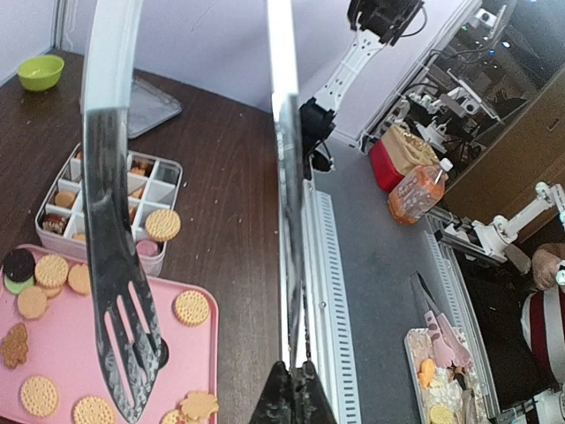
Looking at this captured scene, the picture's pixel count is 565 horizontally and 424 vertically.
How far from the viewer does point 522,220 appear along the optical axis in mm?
777

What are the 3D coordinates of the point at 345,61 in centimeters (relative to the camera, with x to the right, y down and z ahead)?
(11.3, -32.8, 54.4)

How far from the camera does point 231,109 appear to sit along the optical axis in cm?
72.2

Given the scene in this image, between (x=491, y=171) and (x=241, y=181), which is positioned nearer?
(x=241, y=181)

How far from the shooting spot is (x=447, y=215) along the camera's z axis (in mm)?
891

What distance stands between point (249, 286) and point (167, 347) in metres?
0.161

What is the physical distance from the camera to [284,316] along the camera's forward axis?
0.438 metres

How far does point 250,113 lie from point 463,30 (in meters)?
0.646

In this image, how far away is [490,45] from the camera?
0.548 m

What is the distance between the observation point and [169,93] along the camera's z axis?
647 millimetres

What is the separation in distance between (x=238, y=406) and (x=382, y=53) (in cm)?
86.3

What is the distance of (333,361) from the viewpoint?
42.0 cm

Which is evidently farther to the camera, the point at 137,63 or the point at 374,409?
the point at 137,63

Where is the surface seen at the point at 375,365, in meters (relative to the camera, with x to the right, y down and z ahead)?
(0.144, 0.242, 0.449)

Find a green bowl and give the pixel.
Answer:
(41, 71)

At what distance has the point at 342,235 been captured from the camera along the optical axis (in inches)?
23.99

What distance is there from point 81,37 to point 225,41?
17.82 inches

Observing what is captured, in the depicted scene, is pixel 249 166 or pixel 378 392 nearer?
pixel 378 392
